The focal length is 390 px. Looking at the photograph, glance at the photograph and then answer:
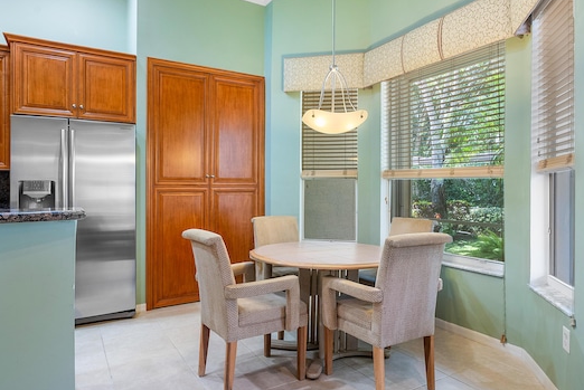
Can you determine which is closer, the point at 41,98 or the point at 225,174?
the point at 41,98

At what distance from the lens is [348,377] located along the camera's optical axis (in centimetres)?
235

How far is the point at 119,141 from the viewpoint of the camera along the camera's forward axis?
3432 mm

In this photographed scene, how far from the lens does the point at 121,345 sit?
9.45 feet

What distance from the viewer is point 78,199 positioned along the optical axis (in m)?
3.27

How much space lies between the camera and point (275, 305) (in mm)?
2231

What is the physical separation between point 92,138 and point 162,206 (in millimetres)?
856

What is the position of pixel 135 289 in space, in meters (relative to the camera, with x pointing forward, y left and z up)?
(3.57, 1.43, -0.88)

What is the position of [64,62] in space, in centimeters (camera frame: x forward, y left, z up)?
(331, 191, 111)

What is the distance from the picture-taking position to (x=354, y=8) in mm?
3932

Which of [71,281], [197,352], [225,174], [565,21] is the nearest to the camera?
[71,281]

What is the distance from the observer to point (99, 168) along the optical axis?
132 inches

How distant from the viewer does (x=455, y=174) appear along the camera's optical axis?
3.08m

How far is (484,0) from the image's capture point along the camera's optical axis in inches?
107

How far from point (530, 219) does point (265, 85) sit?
2.91 m

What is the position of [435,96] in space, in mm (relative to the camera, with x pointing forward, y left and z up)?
(3309, -1241, 847)

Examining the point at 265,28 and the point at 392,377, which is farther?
the point at 265,28

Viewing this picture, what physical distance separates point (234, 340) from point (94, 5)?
147 inches

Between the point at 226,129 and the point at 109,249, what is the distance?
5.33 ft

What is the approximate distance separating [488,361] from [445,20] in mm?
2540

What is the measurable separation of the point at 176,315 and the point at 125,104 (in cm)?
198

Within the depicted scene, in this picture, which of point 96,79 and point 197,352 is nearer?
point 197,352

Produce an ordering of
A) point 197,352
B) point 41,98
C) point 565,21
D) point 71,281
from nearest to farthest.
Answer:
1. point 71,281
2. point 565,21
3. point 197,352
4. point 41,98
